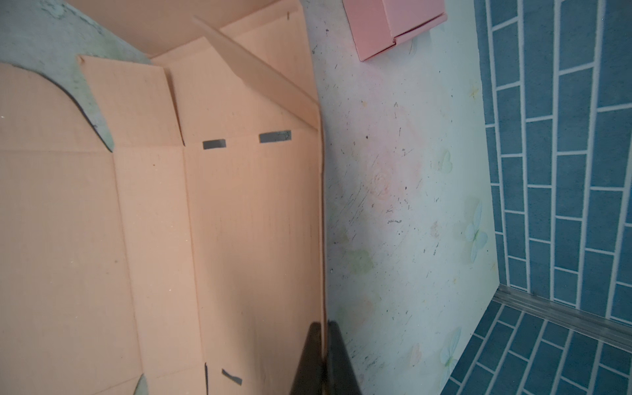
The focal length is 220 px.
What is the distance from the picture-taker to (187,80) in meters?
0.14

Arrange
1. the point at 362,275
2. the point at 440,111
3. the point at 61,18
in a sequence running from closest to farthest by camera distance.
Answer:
the point at 61,18 → the point at 362,275 → the point at 440,111

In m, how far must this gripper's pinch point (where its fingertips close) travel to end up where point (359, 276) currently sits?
0.18

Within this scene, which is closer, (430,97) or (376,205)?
(376,205)

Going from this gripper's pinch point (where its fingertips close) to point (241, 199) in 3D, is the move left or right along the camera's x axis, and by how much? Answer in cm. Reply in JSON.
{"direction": "left", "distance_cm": 4.9}

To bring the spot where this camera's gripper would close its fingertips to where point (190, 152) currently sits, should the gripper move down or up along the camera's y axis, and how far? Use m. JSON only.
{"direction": "up", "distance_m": 0.085}

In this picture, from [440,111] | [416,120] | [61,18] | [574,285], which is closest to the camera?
[61,18]

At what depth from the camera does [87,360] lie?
0.13m

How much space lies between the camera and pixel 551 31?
1.106 ft

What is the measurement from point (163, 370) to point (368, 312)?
21.6 centimetres

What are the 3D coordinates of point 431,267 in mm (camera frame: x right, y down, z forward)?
(181, 94, 368)

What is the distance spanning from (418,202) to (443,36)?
0.744ft

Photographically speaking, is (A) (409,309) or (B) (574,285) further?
(B) (574,285)

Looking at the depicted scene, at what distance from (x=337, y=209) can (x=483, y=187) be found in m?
0.38

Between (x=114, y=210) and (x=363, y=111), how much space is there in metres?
0.23

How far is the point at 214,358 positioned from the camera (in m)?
0.16

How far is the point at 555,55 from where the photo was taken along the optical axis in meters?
0.34

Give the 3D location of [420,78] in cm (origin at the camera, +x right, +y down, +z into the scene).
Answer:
(13.3, -16.1, 30.1)

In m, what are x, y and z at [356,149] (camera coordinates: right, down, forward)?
(0.040, -0.059, 0.247)

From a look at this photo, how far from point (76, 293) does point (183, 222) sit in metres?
0.06

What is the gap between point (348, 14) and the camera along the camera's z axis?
217 mm

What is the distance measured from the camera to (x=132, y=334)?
147 mm

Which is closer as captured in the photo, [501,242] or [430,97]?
[430,97]

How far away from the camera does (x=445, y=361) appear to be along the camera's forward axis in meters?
0.44

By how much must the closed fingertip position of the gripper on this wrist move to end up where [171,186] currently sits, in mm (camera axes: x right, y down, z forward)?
(-102, -63, 59)

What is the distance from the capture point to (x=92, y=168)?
0.430ft

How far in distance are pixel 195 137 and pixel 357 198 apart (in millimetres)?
169
